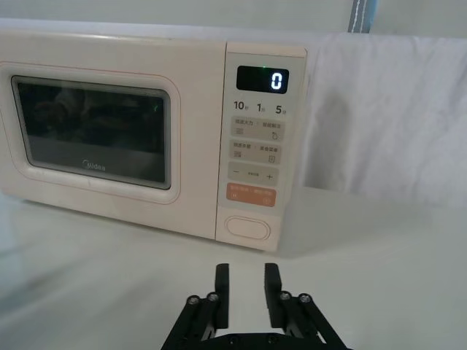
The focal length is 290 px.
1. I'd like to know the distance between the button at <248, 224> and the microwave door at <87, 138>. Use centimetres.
Straight line: 23.6 cm.
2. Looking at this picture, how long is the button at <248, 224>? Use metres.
Looks like 0.055 m.
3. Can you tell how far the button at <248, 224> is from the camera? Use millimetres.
356 mm or so.
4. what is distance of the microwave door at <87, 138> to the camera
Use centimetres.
Around 37.3 cm.
